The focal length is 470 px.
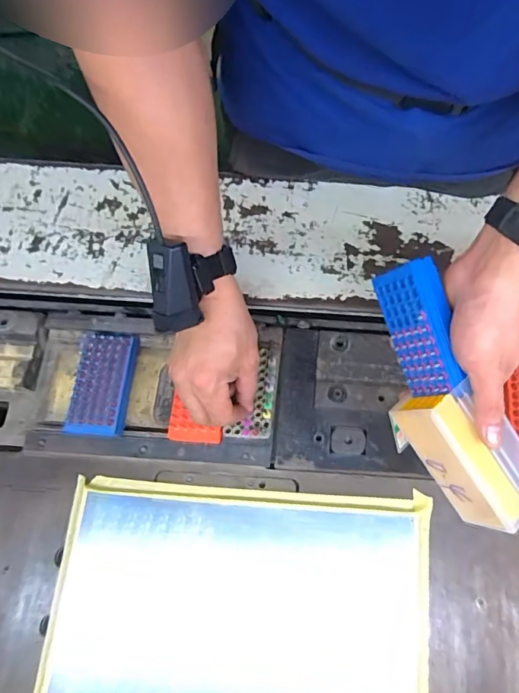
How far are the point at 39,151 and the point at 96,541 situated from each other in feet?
5.282

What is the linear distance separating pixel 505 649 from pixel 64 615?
431 millimetres

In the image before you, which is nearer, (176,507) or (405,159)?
(405,159)

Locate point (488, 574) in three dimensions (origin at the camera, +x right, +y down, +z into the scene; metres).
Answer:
(0.236, 0.233, 0.454)

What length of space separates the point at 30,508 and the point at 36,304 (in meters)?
0.246

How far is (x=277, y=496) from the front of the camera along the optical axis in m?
0.504

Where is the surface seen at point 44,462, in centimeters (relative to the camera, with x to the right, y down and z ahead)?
(-22.3, 12.4, 53.6)

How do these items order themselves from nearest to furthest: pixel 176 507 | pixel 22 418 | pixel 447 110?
pixel 447 110, pixel 176 507, pixel 22 418

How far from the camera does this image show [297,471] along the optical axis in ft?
1.660

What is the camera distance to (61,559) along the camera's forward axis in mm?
508

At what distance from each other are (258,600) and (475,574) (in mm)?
221

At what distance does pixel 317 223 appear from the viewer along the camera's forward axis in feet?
1.766

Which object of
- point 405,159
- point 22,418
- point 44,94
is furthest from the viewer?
point 44,94

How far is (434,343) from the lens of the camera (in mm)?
354

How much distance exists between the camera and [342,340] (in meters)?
0.541

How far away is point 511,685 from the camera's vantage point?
1.372ft

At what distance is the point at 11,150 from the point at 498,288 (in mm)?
1860

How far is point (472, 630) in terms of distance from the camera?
0.437 metres

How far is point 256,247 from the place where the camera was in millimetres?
537

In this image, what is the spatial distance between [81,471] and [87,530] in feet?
0.200

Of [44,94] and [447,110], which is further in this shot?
[44,94]

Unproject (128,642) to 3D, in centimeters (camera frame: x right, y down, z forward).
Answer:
(-12.0, 28.2, 46.7)
